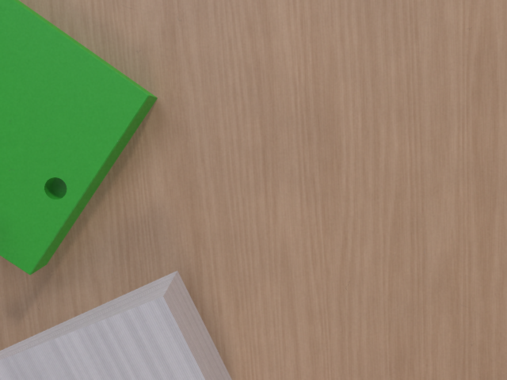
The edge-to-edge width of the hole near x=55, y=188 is 1 cm.
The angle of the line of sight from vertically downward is 7°.
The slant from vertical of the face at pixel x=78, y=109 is 90°.
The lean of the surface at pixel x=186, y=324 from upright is 0°.
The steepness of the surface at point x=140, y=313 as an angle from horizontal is 11°.
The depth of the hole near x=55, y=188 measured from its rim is 1 cm.
